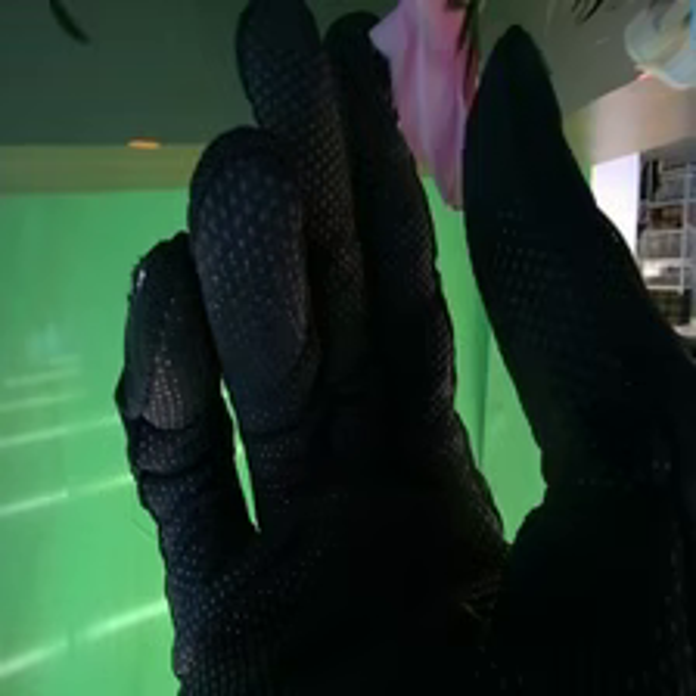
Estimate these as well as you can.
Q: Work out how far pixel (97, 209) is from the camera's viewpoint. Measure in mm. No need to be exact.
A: 620 mm
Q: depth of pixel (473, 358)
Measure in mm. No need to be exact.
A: 922 mm
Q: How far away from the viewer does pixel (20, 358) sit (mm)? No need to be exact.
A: 602 mm
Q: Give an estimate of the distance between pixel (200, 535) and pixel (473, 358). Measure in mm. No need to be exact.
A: 903 mm
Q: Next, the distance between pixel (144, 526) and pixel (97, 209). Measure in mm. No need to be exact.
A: 336 mm
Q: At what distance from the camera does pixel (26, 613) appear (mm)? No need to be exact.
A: 621 mm
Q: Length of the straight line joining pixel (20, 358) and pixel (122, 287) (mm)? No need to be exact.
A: 175 mm
